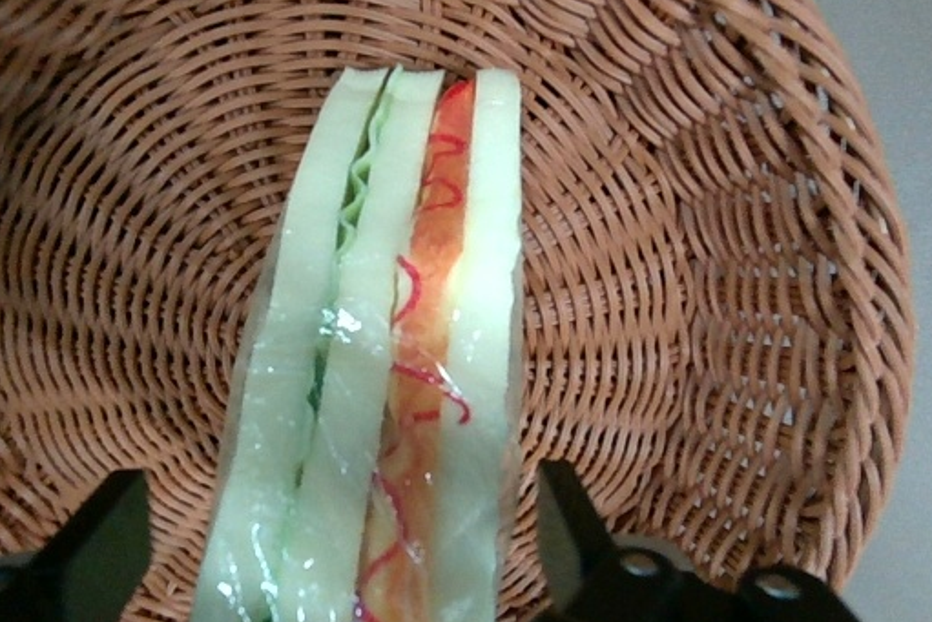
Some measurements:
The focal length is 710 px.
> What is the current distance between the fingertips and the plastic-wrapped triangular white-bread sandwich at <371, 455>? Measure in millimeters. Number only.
40
